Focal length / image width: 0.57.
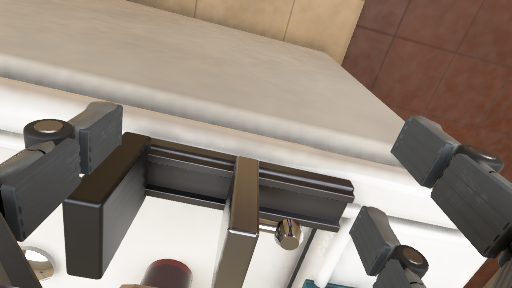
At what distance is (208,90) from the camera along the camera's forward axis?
38.2 centimetres

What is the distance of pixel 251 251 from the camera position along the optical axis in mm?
182

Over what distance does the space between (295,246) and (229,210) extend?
0.063 meters

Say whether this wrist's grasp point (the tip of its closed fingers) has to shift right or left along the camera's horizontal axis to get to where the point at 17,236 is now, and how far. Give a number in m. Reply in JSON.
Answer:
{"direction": "left", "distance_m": 0.067}

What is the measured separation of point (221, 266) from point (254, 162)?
0.294 ft

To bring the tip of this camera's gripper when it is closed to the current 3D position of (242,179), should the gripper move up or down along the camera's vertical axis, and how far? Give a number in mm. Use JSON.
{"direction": "down", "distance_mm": 22}

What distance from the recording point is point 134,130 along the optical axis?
0.868 feet

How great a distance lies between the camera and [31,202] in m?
0.084

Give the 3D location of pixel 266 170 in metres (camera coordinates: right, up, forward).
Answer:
(0.009, -0.023, 0.261)

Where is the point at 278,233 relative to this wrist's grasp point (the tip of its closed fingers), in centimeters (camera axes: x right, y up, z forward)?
(1.7, -6.2, 7.2)

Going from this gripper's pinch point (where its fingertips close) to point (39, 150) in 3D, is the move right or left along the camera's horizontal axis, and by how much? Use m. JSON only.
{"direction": "left", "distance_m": 0.067}

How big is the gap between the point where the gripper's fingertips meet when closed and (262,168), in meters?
0.115

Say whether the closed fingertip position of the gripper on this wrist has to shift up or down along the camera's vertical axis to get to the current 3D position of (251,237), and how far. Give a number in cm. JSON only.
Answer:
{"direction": "down", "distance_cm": 5.1}

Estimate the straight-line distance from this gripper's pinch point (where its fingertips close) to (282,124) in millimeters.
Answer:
210

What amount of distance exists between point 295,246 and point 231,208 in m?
0.063

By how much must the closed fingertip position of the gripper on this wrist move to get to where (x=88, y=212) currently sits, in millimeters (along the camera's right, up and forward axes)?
(-95, -35, 21)

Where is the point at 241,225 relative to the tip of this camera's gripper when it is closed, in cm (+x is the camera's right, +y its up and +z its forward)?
(-0.8, -4.5, 3.2)

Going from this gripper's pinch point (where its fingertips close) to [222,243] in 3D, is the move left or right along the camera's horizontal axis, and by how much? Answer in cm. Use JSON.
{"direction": "left", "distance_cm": 2.1}

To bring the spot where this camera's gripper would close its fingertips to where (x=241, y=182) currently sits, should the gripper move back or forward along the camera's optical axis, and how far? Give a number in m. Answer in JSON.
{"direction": "forward", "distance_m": 0.071}

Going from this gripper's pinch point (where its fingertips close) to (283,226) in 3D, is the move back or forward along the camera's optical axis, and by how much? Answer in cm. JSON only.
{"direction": "forward", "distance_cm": 7.3}
